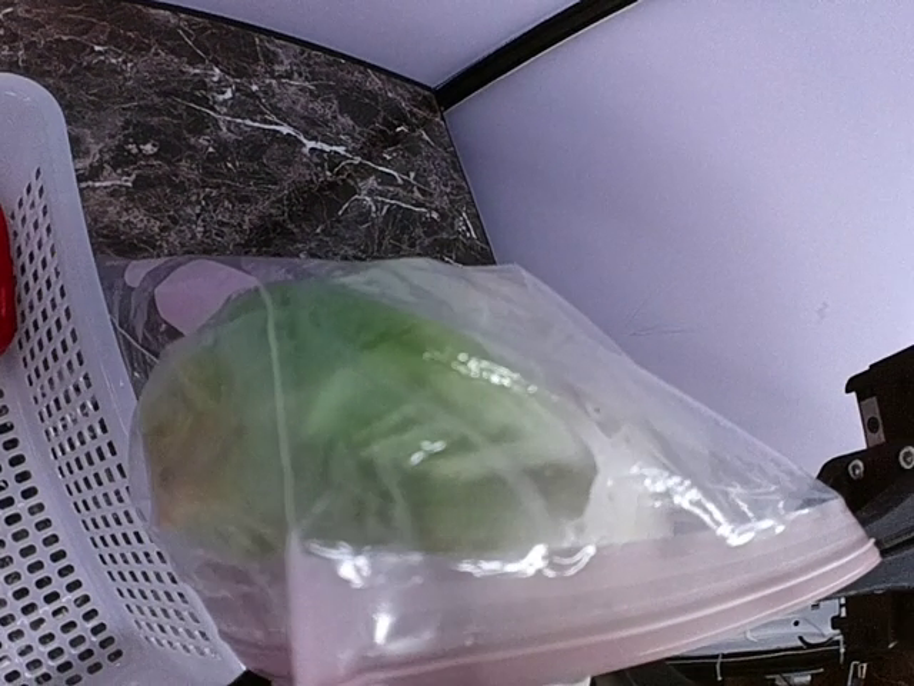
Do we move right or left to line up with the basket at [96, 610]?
left
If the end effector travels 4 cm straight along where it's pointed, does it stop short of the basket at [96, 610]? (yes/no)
yes
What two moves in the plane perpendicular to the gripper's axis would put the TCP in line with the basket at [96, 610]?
left: 20.1 cm, down: 13.2 cm
